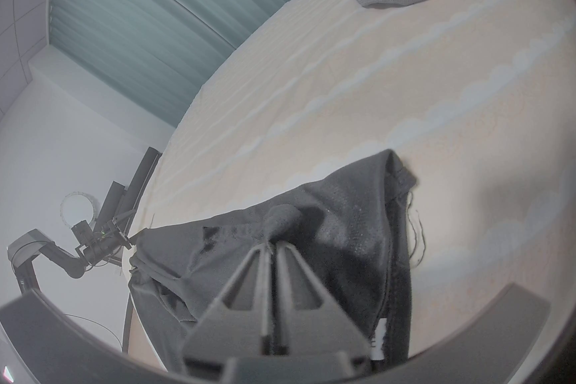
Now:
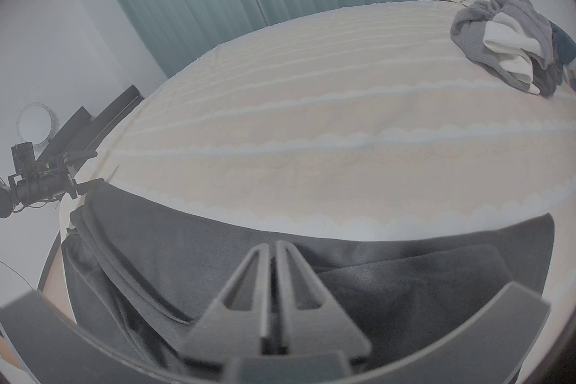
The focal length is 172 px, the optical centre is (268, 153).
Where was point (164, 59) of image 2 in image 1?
[168, 115]
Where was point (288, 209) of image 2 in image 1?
[223, 202]
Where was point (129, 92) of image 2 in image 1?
[148, 154]
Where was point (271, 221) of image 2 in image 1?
[217, 211]
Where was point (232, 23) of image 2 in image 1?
[208, 61]
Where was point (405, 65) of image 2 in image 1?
[302, 57]
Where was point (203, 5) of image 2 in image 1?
[177, 57]
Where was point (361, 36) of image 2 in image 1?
[284, 40]
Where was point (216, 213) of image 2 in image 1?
[198, 216]
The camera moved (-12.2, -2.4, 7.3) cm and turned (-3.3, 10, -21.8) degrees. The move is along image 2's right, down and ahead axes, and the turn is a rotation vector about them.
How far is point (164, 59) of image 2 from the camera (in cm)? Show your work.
Same point in image 1: (168, 115)
Lens distortion: too large to triangulate
Estimated depth ≈ 182.6 cm
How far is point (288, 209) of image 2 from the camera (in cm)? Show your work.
Same point in image 1: (223, 202)
Lens distortion: small
Corrected for the turn = (223, 202) rotated by (3.3, -10, 21.8) degrees = (176, 168)
Parallax in x = 176 − 288 = -112 px
Pixels from centre = 176 − 268 = -92 px
Depth = (focal length × move right − pixels from centre × move ahead) / parallax = (172 × (-12.2) − (-92) × 7.3) / (-112) = (-2098.4 − (-671.6)) / (-112) = -1426.8 / (-112) = 12.7 cm
